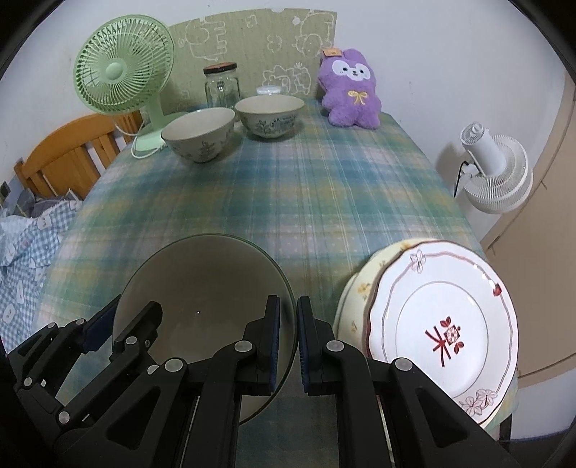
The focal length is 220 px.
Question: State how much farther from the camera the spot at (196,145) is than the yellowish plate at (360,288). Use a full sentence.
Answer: Along the depth axis, the spot at (196,145) lies beyond the yellowish plate at (360,288) by 10.9 cm.

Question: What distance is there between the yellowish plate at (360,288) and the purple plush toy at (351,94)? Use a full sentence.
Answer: The Euclidean distance from the yellowish plate at (360,288) to the purple plush toy at (351,94) measures 41.6 cm.

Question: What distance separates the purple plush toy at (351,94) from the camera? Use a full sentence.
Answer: The picture puts the purple plush toy at (351,94) at a depth of 37.2 cm.

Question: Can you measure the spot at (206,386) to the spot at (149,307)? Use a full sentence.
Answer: The spot at (206,386) and the spot at (149,307) are 9.5 cm apart.

